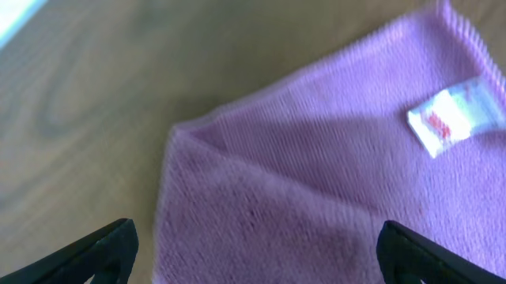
Q1. If someone slid the cloth located at (303, 165) over to the white tag, would it travel up or down in the frame?
A1. Up.

Q2. if the gripper stays where it is, does the white tag have to go left to line up with it? Answer yes or no.
A2. Yes.

Q3. To put the white tag where the cloth located at (303, 165) is, should it go right or left in the photo?
A3. Left.

Q4. Would the fingertips overshoot the level of the white tag were the gripper moved 10 centimetres forward along its axis? Answer yes or no.
A4. Yes.

